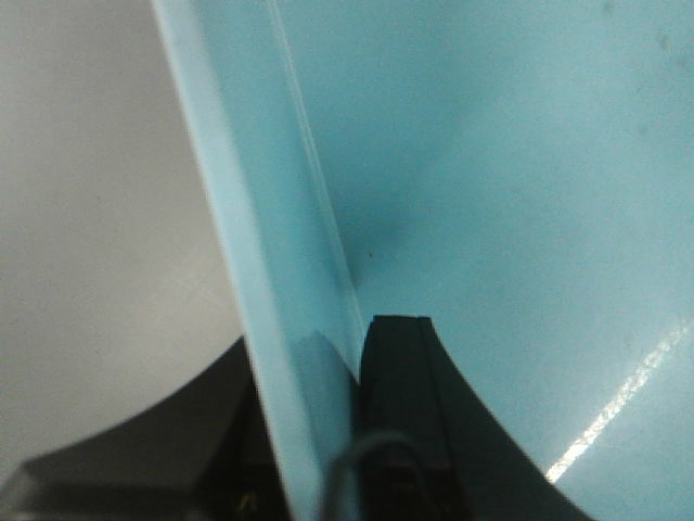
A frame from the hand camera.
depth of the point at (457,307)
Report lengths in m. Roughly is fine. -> 0.17 m
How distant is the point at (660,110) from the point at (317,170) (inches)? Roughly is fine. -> 4 in
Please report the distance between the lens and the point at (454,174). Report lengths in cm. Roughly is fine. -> 17 cm
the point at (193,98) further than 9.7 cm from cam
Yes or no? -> Yes
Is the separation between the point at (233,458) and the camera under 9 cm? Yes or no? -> Yes
